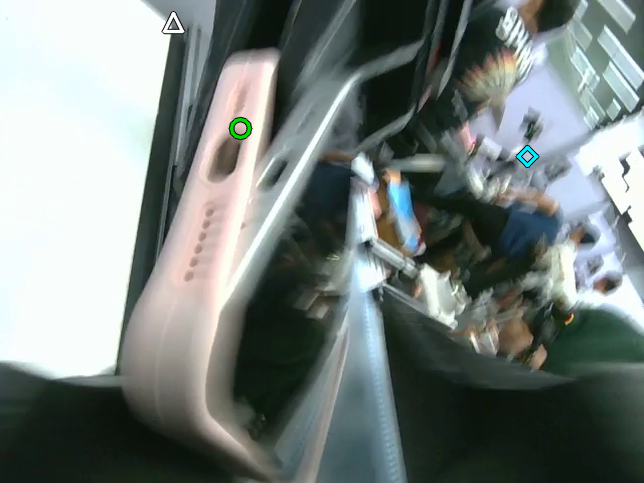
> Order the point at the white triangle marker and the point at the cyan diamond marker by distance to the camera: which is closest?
the point at the white triangle marker
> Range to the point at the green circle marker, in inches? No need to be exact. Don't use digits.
three inches
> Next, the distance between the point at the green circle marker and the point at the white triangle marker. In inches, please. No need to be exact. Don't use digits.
thirty-one inches
